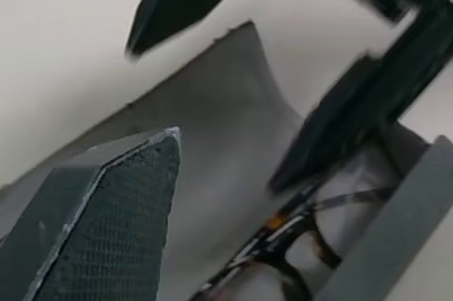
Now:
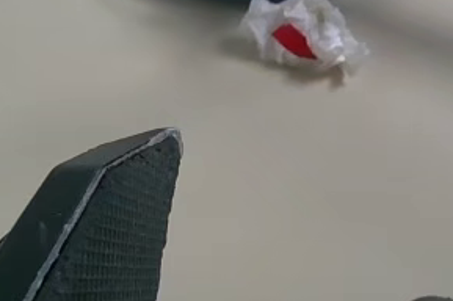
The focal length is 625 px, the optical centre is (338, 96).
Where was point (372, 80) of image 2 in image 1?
out of view
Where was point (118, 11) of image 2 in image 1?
out of view
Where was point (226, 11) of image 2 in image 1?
out of view
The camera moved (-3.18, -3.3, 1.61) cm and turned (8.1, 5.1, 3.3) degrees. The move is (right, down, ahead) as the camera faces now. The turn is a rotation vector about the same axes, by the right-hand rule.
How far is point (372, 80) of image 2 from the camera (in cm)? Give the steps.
Match in image 1: out of view, so can't triangulate
Depth ≈ 39.1 cm
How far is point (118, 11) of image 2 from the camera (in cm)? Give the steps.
Match in image 1: out of view, so can't triangulate
Depth ≈ 44.1 cm
